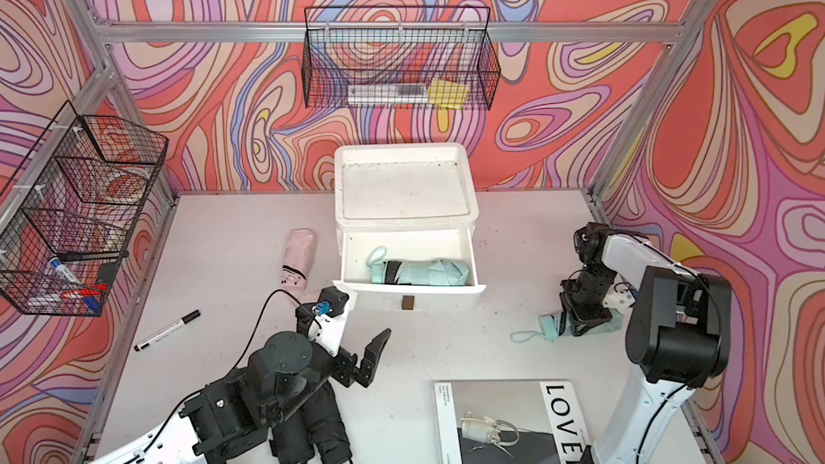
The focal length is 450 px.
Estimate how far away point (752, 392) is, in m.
0.766
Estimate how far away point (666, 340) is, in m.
0.542
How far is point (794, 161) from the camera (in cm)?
69.0
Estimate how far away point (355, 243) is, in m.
0.914
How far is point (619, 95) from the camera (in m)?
1.050
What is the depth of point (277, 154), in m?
1.178
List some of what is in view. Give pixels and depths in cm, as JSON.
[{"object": "black white magazine", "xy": [487, 431], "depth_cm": 79.7}, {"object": "transparent box in basket", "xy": [362, 94], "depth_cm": 83.4}, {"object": "yellow item in basket", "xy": [444, 92], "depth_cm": 92.4}]
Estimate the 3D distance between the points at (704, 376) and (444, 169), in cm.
55.8
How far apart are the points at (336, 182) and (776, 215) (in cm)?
73.9
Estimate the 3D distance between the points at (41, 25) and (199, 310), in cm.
60.7
